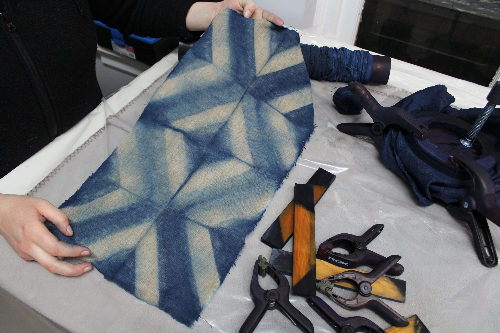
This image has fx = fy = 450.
[request] Along the viewing direction, how far away is the black object on table @ x=366, y=291? [cm]
[reply] 56.6 centimeters
[request] Along the viewing direction, how far away is the black spring clamp @ x=381, y=118? [cm]
[reply] 73.5 centimeters
[request] Along the viewing direction, how far away is the clamp screw thread @ x=478, y=125? [cm]
[reply] 65.0 centimeters
[request] Along the viewing direction, how far away is the wooden stick @ x=330, y=269? [cm]
[reply] 59.9 centimeters
[request] Along the viewing direction, how far away is the point at x=205, y=197? [cm]
[reply] 67.4 centimeters
